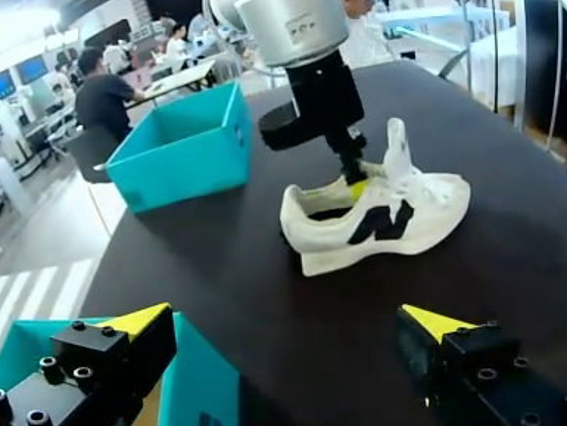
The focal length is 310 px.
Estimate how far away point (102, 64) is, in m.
1.77
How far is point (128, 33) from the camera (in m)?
6.01
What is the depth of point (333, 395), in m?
0.28
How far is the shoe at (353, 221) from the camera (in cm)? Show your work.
True size ≈ 20.5 cm
Opposite edges: (301, 256), (425, 174)
Size in the image = √((425 - 301)² + (256 - 174)²) = 149 px
Distance from the camera = focal length · true size / size in the image = 310 · 20.5 / 149 = 42.7 cm
